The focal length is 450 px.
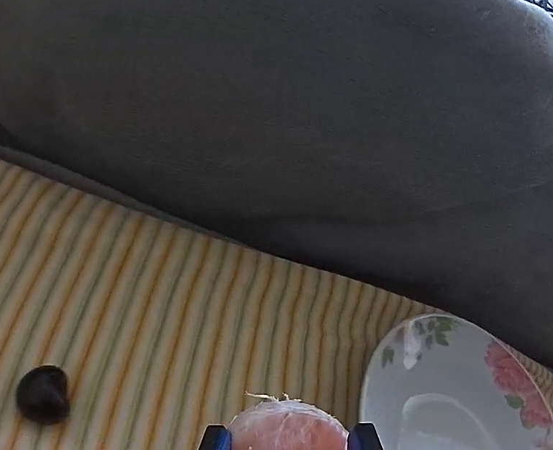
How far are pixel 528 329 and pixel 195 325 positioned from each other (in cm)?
25.4

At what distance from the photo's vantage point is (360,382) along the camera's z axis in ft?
0.72

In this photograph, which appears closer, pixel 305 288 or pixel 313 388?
pixel 313 388

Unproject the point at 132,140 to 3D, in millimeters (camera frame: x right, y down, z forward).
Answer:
(-68, -43, 205)

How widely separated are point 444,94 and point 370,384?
0.435ft

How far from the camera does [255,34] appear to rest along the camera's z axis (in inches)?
6.53

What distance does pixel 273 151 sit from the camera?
0.21 m

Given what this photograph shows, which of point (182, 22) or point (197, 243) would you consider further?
point (197, 243)

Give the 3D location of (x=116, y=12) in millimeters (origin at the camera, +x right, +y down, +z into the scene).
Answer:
(-65, -90, 161)

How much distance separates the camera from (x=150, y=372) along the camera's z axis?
6.83 inches

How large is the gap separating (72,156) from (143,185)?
4.2cm

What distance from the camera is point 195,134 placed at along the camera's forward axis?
0.661ft

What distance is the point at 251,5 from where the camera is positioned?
157mm

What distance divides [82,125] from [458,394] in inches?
10.10

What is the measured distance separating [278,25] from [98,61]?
7.8 cm

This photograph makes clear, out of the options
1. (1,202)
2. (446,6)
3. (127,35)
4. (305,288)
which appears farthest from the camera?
(305,288)

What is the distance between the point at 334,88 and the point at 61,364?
157 mm

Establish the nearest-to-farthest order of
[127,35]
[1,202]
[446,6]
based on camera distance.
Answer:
[446,6]
[127,35]
[1,202]

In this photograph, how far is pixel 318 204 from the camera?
22.9 centimetres

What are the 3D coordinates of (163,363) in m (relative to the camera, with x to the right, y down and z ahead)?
(-0.049, 0.057, 0.179)

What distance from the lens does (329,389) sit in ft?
0.68

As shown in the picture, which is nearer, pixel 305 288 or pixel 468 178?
pixel 468 178

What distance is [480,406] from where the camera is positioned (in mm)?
241
